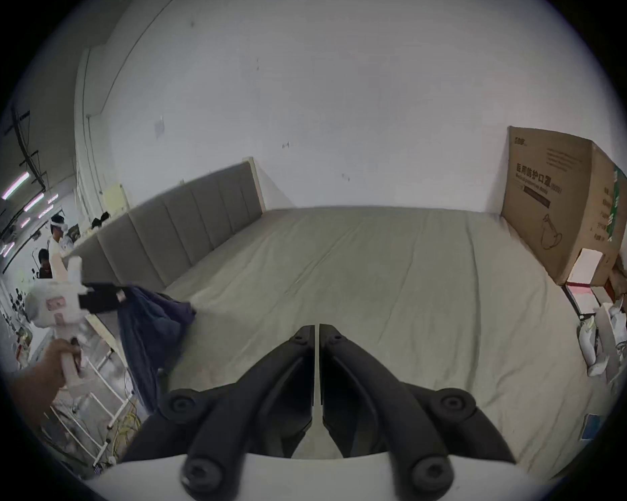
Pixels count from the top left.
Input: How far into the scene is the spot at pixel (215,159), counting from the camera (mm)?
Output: Roughly 1201 millimetres.
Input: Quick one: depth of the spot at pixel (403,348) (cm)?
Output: Roughly 32.2 centimetres.
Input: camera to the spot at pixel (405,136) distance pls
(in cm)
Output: Roughly 75.6 centimetres.
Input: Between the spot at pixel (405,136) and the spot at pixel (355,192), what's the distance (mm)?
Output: Roughly 415 millimetres.
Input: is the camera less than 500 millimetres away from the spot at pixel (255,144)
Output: No.
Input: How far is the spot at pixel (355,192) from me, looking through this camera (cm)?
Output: Roughly 102.0 centimetres.
